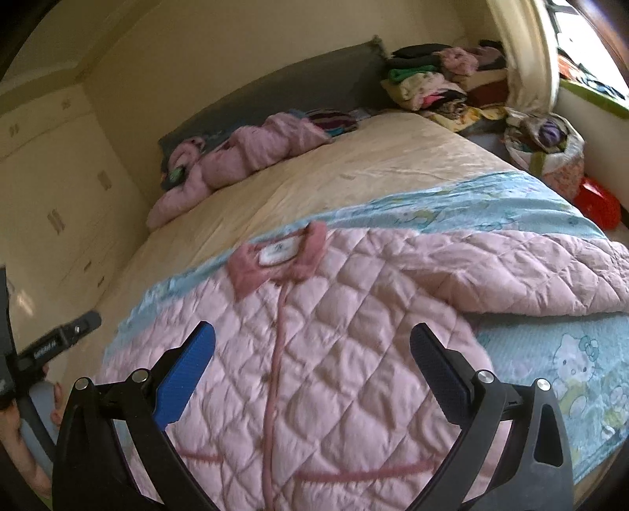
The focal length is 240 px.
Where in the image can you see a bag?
(547, 149)

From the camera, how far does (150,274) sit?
885mm

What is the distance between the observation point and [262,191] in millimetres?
1013

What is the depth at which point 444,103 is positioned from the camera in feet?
3.531

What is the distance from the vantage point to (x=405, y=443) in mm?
170

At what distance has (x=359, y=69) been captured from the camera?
4.607 ft

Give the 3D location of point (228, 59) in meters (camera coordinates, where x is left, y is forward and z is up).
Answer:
(0.735, 1.487, 1.741)

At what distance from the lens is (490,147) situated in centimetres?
105.5

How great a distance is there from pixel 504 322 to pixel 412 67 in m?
1.597

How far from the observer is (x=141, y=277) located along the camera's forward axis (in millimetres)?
899

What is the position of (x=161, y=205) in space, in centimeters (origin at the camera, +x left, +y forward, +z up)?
(100.0, 134.9, 34.7)

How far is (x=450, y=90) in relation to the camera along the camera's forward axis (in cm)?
103.1

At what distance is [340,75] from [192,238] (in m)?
1.583

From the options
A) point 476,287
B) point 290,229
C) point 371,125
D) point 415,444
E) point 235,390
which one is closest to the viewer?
point 415,444

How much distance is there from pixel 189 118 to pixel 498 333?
255.3cm

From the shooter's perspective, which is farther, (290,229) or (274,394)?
(290,229)

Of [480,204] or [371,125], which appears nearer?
[480,204]

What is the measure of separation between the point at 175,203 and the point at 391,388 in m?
1.576
